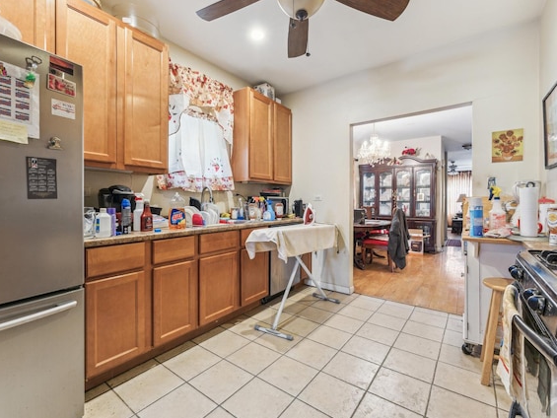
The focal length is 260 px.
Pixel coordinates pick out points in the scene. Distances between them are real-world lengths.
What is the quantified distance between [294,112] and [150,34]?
200cm

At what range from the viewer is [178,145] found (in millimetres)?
2484

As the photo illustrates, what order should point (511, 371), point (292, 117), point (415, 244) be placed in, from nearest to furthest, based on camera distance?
1. point (511, 371)
2. point (292, 117)
3. point (415, 244)

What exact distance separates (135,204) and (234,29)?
5.67 feet

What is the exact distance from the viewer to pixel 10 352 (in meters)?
1.08

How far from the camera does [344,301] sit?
120 inches

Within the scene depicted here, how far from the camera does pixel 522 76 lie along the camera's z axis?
7.47 ft

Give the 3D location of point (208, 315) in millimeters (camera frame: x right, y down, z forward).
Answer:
(-595, 909, 2223)

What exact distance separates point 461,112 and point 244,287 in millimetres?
4561

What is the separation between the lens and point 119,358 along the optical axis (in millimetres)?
1648

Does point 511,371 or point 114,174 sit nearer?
point 511,371

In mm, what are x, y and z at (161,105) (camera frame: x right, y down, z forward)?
(-958, -837, 2135)

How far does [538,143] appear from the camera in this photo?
2.20 meters

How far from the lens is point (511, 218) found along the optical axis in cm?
212

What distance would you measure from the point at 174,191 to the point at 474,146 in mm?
2842

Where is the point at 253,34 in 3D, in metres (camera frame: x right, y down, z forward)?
(-0.23, -1.59, 2.40)

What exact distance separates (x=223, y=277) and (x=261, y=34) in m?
2.23

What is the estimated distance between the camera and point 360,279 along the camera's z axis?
12.8 ft

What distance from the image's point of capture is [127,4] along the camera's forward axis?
6.57 feet

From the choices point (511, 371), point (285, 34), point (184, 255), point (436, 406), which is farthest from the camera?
point (285, 34)

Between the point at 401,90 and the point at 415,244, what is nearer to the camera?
the point at 401,90

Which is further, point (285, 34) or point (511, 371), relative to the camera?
point (285, 34)

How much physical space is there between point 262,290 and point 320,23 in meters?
2.56
